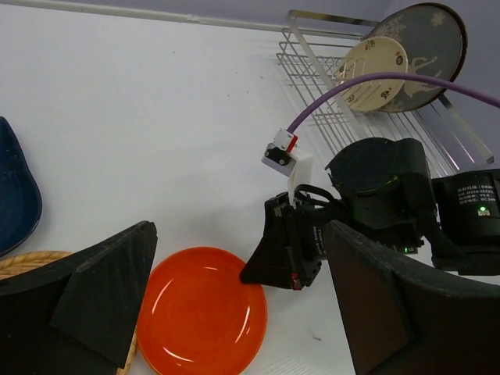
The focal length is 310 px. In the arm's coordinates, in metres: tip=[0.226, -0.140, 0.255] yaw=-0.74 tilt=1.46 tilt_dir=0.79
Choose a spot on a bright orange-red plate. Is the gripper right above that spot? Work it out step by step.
Bright orange-red plate: pixel (201, 323)
Spot straight below the gripper: (172, 315)
Offset right in the picture ≈ 0.035 m
Offset up in the picture ≈ -0.007 m
Picture right, in the arm's axes = (cos(yaw), sin(yaw)) = (cos(-0.74), sin(-0.74)) = (0.738, -0.674)
Picture up, in the arm's axes = (-sin(yaw), cos(yaw)) = (0.674, 0.738)
Move = offset right × picture right + offset up × picture up = 0.035 × (0.738, -0.674) + (-0.007) × (0.674, 0.738) = (0.021, -0.029) m
Goal = tip + move = (0.226, -0.140) + (0.021, -0.029) = (0.247, -0.169) m
Length of the move = √(0.021² + (-0.029)²) = 0.036 m
Lined up (within 0.02 m)? 0.036 ≥ 0.02, so no
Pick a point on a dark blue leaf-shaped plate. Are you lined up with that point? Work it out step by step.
Dark blue leaf-shaped plate: pixel (19, 193)
Spot straight below the gripper: (172, 315)
Offset right in the picture ≈ -0.183 m
Offset up in the picture ≈ 0.112 m
Picture right, in the arm's axes = (cos(yaw), sin(yaw)) = (cos(-0.74), sin(-0.74)) = (0.738, -0.674)
Picture up, in the arm's axes = (-sin(yaw), cos(yaw)) = (0.674, 0.738)
Move = offset right × picture right + offset up × picture up = -0.183 × (0.738, -0.674) + 0.112 × (0.674, 0.738) = (-0.060, 0.206) m
Goal = tip + move = (0.226, -0.140) + (-0.060, 0.206) = (0.166, 0.066) m
Length of the move = √((-0.060)² + 0.206²) = 0.215 m
Lined up (within 0.02 m)? 0.215 ≥ 0.02, so no
